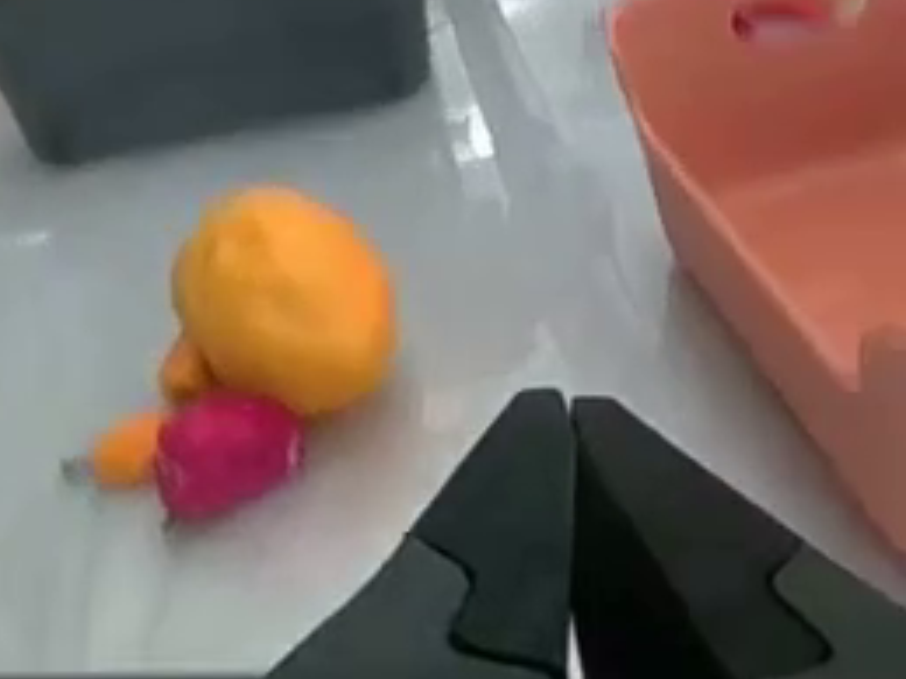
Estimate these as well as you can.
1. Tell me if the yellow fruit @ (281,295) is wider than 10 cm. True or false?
false
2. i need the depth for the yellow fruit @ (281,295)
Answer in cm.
30.5 cm
